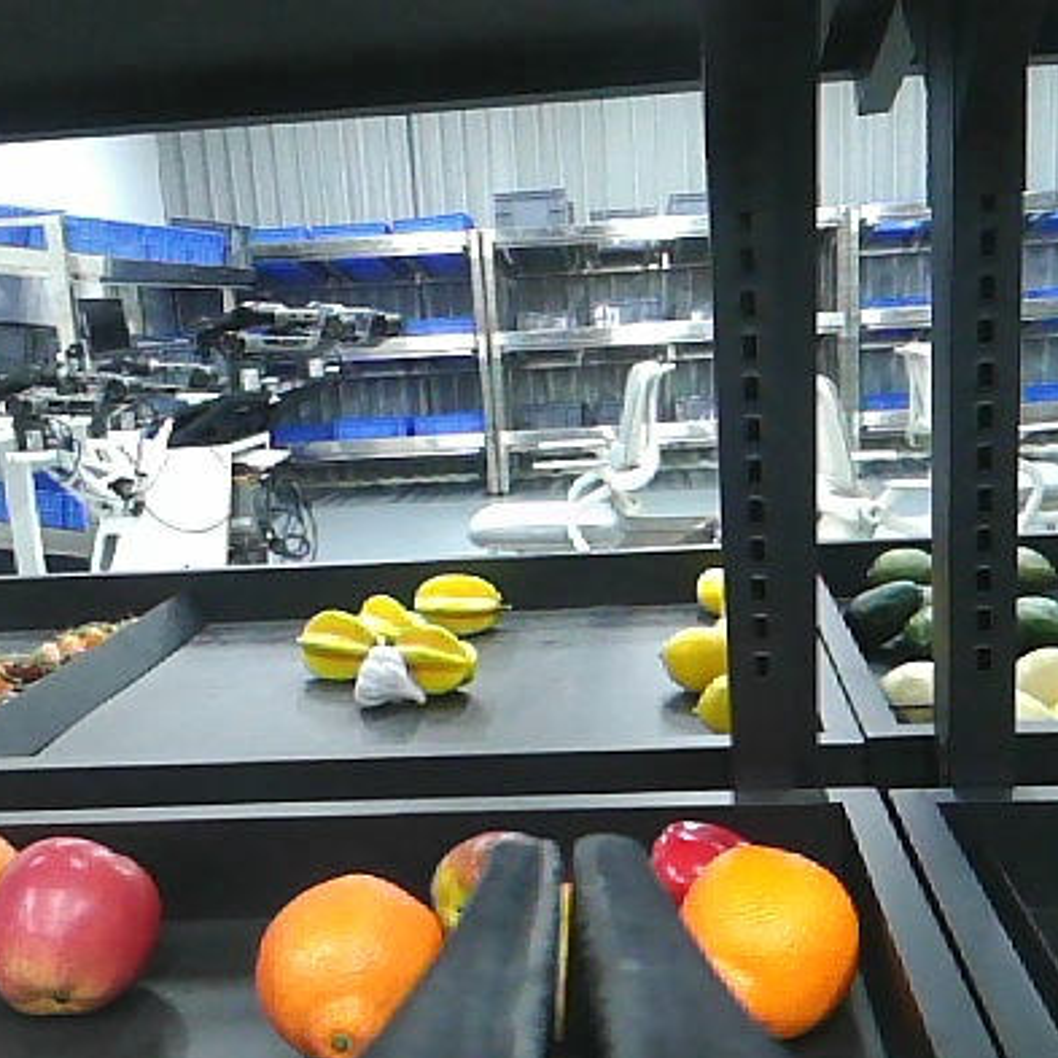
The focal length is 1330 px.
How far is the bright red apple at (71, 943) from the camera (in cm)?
70.7
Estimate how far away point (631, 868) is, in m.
0.11
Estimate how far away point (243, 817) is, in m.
0.83
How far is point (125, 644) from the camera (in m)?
1.42
